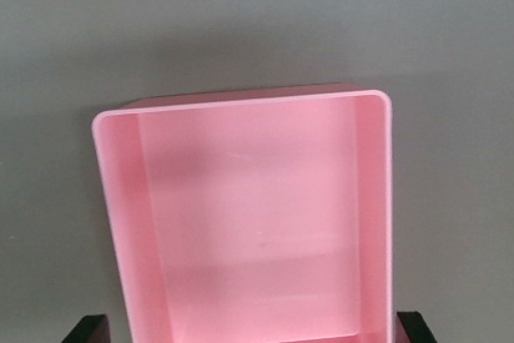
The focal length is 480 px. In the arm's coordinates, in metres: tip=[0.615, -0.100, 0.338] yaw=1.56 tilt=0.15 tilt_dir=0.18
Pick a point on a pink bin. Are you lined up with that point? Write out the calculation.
Pink bin: at (247, 196)
Where the gripper would land: (261, 116)
Gap right in the image ≈ -0.017 m
Gap up in the image ≈ -0.086 m
Image right, in the arm's axes = (cos(yaw), sin(yaw)) = (cos(1.56), sin(1.56)) = (0.011, 1.000)
Image up, in the arm's axes = (-sin(yaw), cos(yaw)) = (-1.000, 0.011)
Move = gap right · image right + gap up · image up = -0.017 · (0.011, 1.000) + (-0.086) · (-1.000, 0.011) = (0.086, -0.018) m
New position = tip + move = (0.615, -0.100) + (0.086, -0.018) = (0.701, -0.118) m
Length of the move = √(0.086² + (-0.018)²) = 0.088 m
Lined up (within 0.02 m)? 0.088 ≥ 0.02, so no
